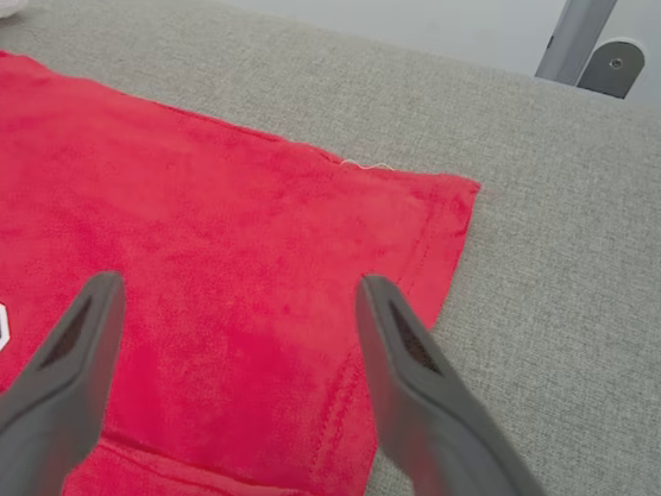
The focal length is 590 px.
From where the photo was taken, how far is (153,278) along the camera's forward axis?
23.9 cm

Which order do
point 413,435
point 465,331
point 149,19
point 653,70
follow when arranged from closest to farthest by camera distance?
point 413,435, point 465,331, point 149,19, point 653,70

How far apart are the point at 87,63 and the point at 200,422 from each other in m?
0.221

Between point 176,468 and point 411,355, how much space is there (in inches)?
5.15

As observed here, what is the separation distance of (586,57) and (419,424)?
0.589 m

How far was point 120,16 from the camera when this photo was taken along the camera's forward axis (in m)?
0.351

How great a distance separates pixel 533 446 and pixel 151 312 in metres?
0.147

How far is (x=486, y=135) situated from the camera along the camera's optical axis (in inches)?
12.82

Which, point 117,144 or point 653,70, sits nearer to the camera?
point 117,144

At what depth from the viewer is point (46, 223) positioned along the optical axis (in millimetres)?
245

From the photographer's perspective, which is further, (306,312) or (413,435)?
(306,312)

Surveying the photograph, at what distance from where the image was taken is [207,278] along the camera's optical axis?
243 millimetres

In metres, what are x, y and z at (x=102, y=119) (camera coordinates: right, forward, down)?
(-0.118, 0.287, -0.066)

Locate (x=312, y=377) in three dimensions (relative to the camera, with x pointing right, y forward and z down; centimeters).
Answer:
(-0.8, 22.5, 4.8)

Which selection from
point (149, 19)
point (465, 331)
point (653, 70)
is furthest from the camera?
point (653, 70)

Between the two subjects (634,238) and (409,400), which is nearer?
(409,400)

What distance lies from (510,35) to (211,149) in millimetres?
366

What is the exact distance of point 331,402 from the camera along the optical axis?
220 mm

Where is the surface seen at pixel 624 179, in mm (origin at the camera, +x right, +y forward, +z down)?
(145, 317, -35)

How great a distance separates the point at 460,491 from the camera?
7.3 centimetres

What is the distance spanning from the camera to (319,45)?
360 millimetres

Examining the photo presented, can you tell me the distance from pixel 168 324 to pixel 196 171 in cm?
8.1

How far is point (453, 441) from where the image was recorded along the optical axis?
0.079 metres
